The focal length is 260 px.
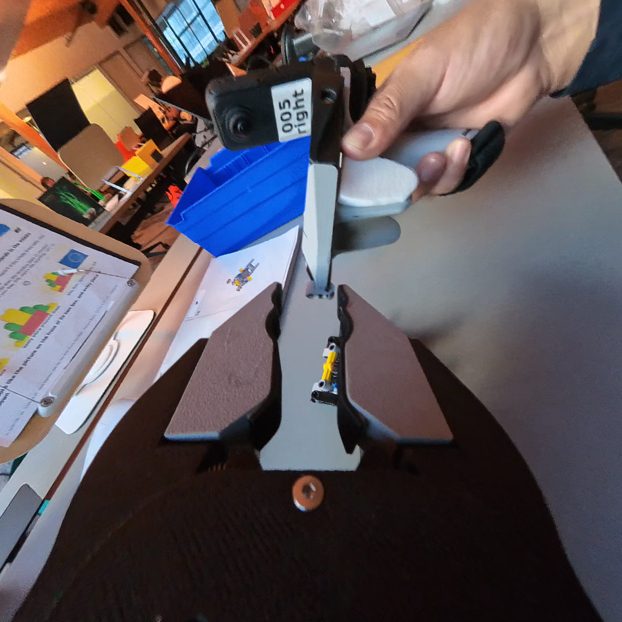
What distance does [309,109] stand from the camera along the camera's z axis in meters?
0.202

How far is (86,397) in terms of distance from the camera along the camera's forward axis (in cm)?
43.6

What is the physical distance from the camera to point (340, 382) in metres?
0.077

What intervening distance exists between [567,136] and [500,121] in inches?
5.65

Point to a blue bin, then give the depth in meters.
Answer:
(242,201), 0.389 meters

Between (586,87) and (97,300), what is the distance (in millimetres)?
569

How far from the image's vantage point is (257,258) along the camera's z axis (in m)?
0.402

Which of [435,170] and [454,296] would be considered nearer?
[435,170]

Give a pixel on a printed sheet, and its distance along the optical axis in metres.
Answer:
(246, 279), 0.384 metres

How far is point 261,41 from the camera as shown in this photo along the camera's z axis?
2.925 metres

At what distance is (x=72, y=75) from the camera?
16.261 ft

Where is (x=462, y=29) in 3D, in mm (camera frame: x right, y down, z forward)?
(80, -148, 138)

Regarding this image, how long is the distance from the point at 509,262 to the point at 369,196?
14.2cm

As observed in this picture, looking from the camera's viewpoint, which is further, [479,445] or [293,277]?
[293,277]

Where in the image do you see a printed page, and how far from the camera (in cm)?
[50, 319], 36.3 cm

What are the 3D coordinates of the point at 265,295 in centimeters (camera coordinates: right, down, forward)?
(-2.1, -0.7, 11.9)

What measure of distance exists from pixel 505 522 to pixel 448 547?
15 mm

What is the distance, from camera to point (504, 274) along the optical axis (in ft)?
0.660

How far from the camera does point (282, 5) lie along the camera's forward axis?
375.0cm

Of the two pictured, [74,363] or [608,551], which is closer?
[608,551]
